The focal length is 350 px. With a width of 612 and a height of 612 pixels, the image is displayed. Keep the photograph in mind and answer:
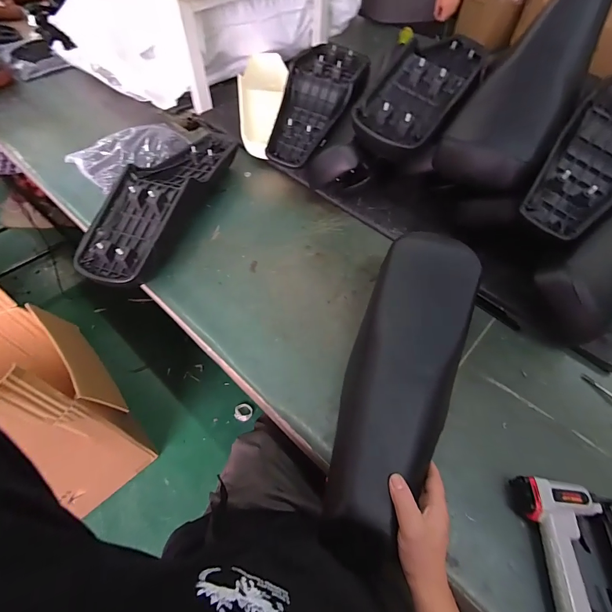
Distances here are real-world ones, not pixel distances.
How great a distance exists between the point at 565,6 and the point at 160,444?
5.495ft

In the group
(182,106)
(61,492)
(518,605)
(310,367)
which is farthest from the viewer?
(182,106)

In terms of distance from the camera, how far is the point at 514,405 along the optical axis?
0.595m

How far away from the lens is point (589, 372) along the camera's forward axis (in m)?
0.629

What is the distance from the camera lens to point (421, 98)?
754 millimetres

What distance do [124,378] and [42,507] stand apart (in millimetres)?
1452

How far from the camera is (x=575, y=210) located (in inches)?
24.51

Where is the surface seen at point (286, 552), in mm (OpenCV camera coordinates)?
(-25, 306, 437)

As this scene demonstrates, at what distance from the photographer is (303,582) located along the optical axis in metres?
0.405

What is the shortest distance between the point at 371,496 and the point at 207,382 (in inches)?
43.23

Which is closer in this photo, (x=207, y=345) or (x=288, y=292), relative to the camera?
(x=207, y=345)

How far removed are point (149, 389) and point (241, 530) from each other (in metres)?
1.152

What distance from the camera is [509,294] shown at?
69.5 cm

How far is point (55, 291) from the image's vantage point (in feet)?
6.214

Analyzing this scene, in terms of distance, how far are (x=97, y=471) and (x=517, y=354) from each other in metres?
1.133

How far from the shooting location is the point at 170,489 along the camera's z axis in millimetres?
1198

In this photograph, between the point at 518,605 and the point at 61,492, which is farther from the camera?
the point at 61,492

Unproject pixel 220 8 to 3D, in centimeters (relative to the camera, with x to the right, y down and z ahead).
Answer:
(-25.4, -88.4, 104.7)

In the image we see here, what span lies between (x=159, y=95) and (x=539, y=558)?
4.343 feet

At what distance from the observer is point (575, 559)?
449 mm

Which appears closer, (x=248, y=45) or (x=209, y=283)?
(x=209, y=283)

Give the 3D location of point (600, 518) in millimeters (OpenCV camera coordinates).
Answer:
(398, 287, 477)

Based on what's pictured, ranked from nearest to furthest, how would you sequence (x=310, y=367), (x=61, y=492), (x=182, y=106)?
1. (x=310, y=367)
2. (x=61, y=492)
3. (x=182, y=106)
